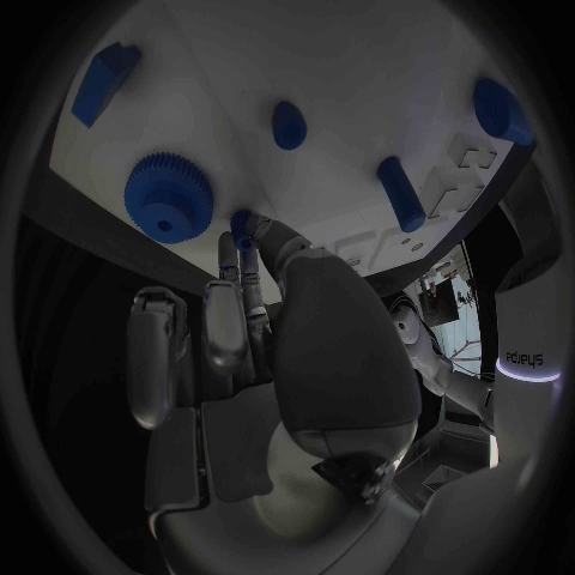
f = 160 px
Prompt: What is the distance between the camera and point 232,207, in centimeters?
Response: 11.5

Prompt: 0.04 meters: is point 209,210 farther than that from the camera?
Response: yes

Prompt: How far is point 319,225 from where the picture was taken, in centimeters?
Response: 15.5

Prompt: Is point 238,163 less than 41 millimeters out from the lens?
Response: no

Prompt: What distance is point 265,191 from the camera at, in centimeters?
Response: 9.1

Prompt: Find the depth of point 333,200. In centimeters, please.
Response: 10.5

